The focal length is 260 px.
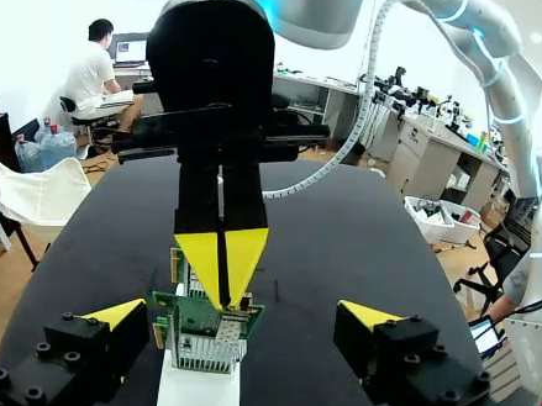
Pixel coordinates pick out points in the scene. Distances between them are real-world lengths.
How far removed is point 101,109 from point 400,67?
8.241 ft

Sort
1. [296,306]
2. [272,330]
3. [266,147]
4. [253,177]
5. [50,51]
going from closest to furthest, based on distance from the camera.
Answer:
[253,177], [266,147], [272,330], [296,306], [50,51]

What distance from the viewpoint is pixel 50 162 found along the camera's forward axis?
130.4 centimetres

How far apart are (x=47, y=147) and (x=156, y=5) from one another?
200.3cm

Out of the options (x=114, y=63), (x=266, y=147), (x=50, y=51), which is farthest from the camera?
(x=114, y=63)

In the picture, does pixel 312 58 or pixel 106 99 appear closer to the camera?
pixel 106 99

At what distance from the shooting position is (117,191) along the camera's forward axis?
0.43m

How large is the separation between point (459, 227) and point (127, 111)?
9.901ft

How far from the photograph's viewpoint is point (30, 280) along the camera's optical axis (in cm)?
23.2

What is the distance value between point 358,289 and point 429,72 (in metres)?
3.19

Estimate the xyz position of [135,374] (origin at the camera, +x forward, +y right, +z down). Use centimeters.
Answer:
(19.7, -13.5, 17.8)

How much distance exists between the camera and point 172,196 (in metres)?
0.45

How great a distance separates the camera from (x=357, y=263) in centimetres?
39.9

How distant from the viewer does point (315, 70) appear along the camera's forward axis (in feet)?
8.30

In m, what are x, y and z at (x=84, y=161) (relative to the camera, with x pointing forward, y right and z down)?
(1.828, -1.615, -0.385)

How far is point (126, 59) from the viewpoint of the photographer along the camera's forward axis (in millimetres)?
2157

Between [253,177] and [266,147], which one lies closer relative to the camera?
[253,177]

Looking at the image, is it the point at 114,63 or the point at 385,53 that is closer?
the point at 114,63

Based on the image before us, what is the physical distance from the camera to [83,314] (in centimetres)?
23.0

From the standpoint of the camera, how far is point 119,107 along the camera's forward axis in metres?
1.81

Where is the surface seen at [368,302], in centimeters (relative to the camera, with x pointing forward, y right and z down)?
(33.7, 14.4, 14.2)

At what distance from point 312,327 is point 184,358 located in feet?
0.56

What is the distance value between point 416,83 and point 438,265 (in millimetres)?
2941
